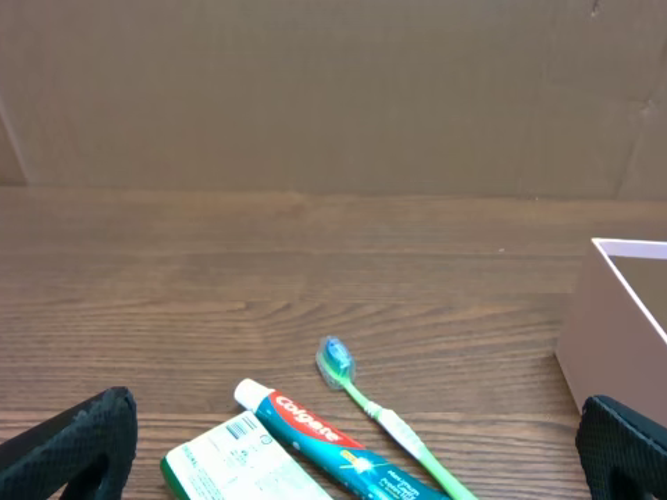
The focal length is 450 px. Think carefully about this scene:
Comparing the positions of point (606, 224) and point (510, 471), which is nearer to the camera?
point (510, 471)

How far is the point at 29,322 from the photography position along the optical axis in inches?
15.30

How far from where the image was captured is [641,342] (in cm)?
23.0

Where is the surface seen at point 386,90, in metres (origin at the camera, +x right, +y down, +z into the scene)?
(0.066, -0.194, 0.548)

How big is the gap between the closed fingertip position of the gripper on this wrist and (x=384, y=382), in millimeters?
241

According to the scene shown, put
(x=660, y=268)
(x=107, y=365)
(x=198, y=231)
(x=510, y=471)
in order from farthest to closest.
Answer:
(x=198, y=231)
(x=107, y=365)
(x=660, y=268)
(x=510, y=471)

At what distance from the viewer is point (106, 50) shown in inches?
21.28

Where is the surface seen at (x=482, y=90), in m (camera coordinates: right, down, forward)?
(0.183, -0.195, 0.543)

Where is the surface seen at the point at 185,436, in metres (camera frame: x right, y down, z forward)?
(-0.093, 0.118, 0.290)

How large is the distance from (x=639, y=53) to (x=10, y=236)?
29.68 inches

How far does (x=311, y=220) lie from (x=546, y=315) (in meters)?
0.284

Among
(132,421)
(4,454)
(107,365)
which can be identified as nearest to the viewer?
(4,454)

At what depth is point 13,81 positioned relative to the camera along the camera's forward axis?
565 millimetres

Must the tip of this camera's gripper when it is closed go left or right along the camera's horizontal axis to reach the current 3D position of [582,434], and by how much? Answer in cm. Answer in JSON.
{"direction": "right", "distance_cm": 4.8}

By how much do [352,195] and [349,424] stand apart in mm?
372

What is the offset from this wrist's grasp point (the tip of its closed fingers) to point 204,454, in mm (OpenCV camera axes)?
(-74, 77, 152)

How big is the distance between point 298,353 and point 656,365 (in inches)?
9.30

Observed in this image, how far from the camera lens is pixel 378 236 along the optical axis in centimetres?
51.5

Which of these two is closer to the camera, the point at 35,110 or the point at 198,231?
the point at 198,231

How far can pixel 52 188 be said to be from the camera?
2.089 ft

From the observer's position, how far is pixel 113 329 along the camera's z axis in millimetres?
380

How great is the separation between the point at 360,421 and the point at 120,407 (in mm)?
230

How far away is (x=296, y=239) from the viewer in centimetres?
50.9

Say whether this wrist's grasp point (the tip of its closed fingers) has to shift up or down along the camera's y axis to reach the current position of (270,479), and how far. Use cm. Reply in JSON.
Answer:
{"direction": "down", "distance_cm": 8.4}

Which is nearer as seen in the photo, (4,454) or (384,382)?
(4,454)

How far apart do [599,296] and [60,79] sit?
24.41 inches

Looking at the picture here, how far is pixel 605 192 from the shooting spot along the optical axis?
0.603 meters
